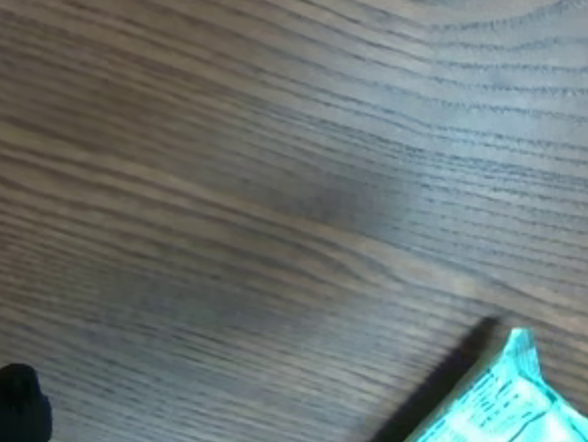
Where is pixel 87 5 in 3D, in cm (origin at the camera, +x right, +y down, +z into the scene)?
(-7.8, -8.2, 25.2)

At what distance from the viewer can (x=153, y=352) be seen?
0.899 feet

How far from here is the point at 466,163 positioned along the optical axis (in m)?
0.260

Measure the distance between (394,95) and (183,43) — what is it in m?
0.084

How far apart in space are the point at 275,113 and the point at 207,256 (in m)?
0.063

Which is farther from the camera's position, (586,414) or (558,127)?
(586,414)

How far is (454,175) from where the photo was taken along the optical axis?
0.854 feet

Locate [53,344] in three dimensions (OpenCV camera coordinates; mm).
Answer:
(-94, 48, 274)

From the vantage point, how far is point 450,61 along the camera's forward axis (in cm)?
25.3

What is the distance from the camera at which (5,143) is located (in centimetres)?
26.1

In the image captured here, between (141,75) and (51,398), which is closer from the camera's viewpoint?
(141,75)

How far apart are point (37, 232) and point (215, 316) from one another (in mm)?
77

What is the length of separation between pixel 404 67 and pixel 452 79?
0.066ft

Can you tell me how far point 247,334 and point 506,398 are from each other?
105 millimetres

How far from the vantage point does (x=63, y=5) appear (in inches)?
9.93

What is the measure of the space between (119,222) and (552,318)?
0.599 ft

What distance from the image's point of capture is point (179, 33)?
25.3 centimetres

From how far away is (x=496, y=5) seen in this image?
0.249 m

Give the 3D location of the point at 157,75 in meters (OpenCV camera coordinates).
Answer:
(-0.052, -0.057, 0.256)

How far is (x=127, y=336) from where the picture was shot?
27.3cm
